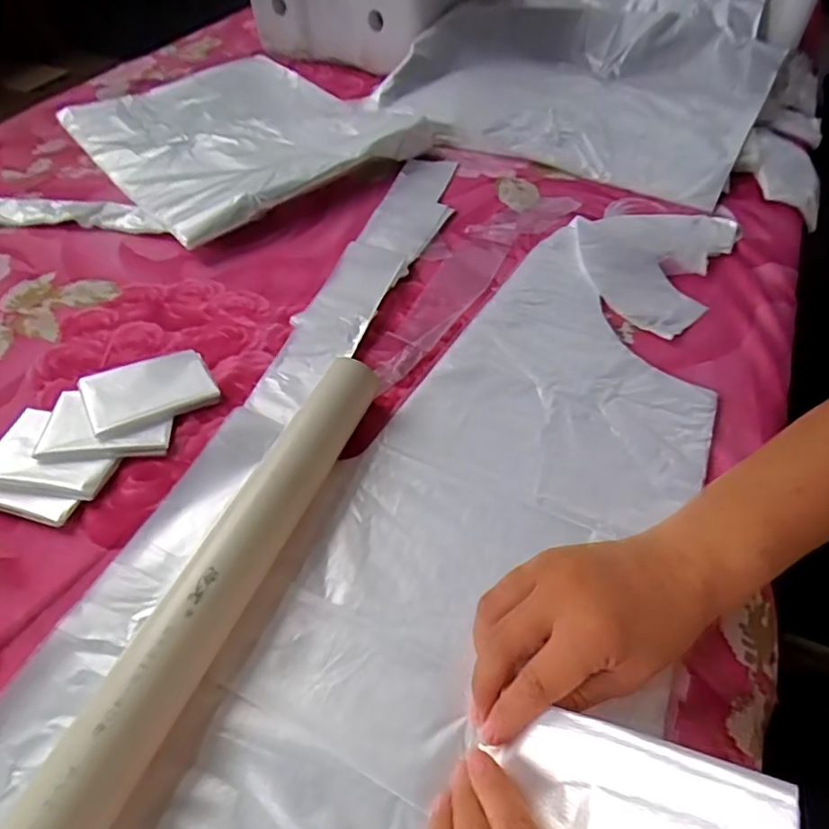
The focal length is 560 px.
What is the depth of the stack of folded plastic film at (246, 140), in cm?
67.1
